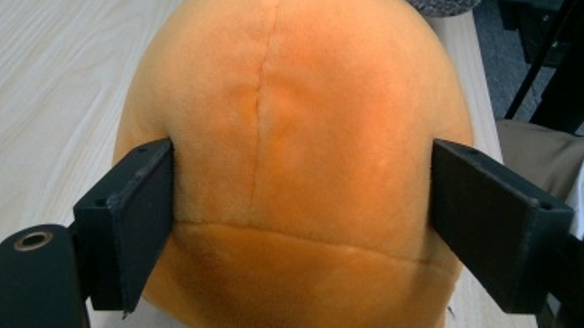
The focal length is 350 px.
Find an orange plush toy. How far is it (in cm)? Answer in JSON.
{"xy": [296, 86], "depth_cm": 8.0}
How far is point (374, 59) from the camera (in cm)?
8.2
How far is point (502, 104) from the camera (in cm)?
103.8
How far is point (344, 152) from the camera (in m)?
0.08
